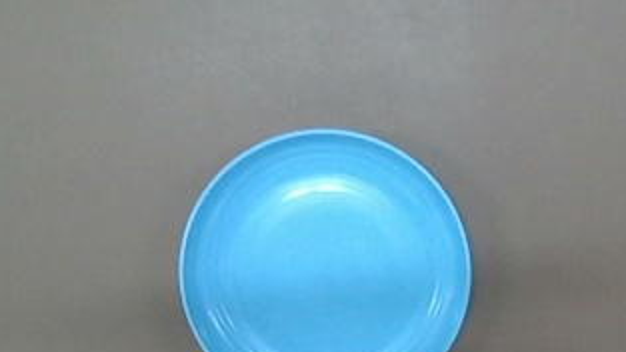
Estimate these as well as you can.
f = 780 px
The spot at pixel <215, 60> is 0 mm above the table.
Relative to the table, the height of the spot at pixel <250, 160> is 20 mm.
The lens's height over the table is 544 mm.
